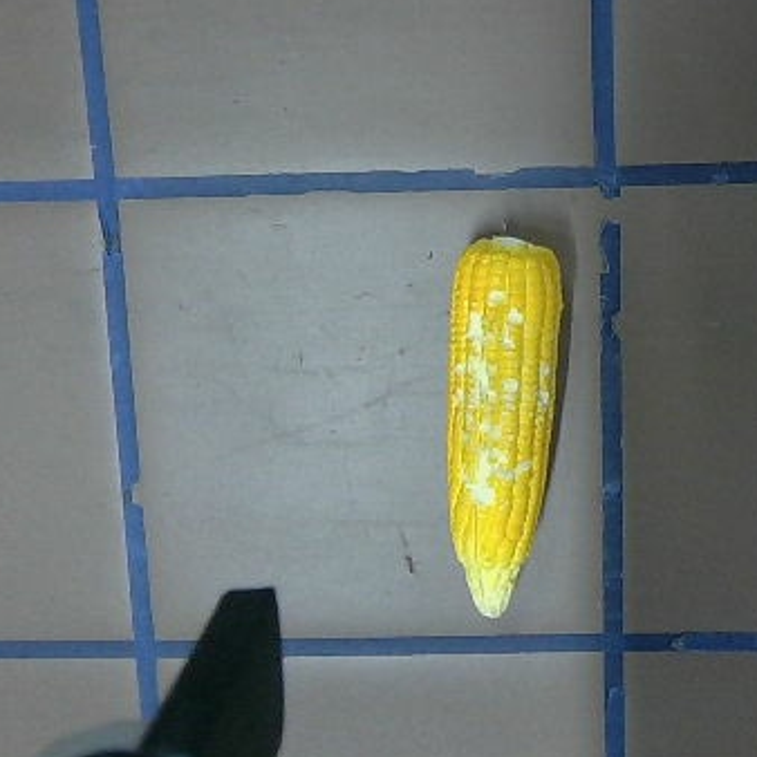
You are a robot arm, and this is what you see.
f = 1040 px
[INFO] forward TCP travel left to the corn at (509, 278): 291mm.
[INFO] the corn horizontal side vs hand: Left.
